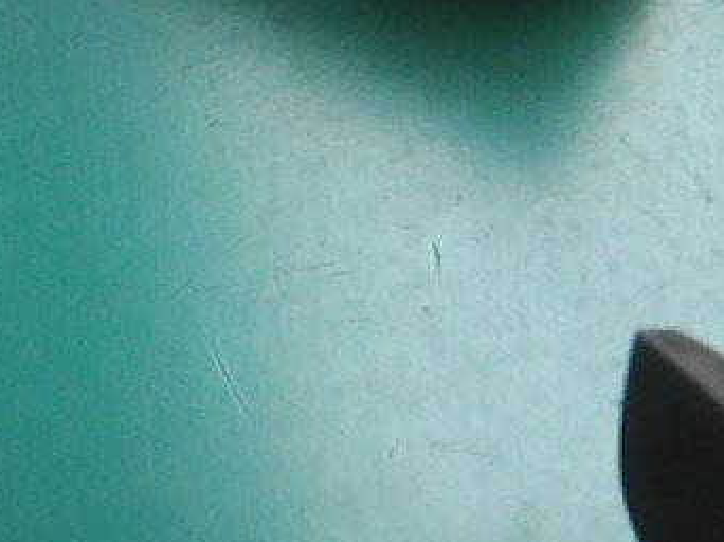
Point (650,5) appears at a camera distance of 0.266 metres.
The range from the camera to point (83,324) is 0.237 metres.
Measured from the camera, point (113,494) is 0.224 metres away.
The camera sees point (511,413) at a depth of 0.231 metres.
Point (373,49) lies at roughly 0.262 metres from the camera.
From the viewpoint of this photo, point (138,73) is 0.260 metres away.
